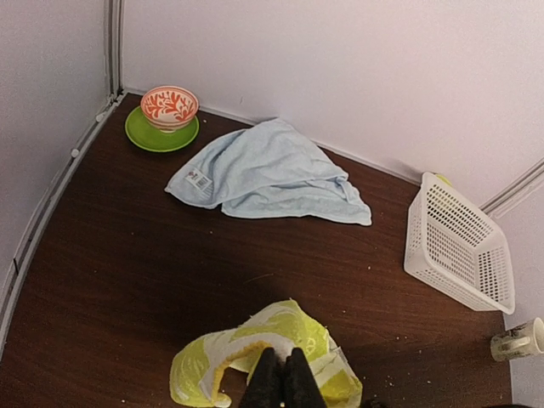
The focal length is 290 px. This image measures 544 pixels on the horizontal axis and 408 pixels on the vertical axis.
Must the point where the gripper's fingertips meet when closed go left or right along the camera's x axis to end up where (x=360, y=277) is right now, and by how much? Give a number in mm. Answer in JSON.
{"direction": "right", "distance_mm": 155}

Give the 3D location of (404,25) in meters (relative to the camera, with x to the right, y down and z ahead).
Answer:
(0.241, -0.361, 0.435)

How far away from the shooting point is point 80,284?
0.34 metres

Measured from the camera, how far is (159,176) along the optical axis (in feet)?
1.59

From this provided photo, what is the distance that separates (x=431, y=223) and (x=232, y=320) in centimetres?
55.7

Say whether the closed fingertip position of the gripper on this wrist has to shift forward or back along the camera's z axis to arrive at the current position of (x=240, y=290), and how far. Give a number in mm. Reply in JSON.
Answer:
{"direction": "forward", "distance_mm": 338}

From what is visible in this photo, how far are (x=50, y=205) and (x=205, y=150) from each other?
30.6 centimetres

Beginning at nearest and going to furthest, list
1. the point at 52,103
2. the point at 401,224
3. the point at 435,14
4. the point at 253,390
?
the point at 253,390, the point at 52,103, the point at 435,14, the point at 401,224

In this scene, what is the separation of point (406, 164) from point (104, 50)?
80.5 centimetres

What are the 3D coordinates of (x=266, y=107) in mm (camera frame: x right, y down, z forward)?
(-30, -243, 634)

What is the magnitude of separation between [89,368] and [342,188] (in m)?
0.56

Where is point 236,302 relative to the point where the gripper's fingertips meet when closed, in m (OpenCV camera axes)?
(-0.066, 0.085, 0.327)

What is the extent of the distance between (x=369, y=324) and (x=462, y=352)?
286mm

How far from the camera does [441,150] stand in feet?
2.23

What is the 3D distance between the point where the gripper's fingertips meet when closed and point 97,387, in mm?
358

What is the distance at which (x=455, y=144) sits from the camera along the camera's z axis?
0.66m

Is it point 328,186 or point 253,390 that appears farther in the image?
point 328,186

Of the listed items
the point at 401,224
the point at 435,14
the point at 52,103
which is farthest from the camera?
the point at 401,224

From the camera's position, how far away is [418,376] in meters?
0.45

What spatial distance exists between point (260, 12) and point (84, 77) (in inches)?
14.38

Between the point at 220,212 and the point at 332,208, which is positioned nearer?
the point at 220,212

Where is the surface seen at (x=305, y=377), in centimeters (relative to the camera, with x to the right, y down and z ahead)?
(0.7, 4.7, 7.2)

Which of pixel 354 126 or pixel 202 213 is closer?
pixel 202 213

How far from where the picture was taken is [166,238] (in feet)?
1.42

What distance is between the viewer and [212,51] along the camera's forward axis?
519 millimetres

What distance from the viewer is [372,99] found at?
587 millimetres

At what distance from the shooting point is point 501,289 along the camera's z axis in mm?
553
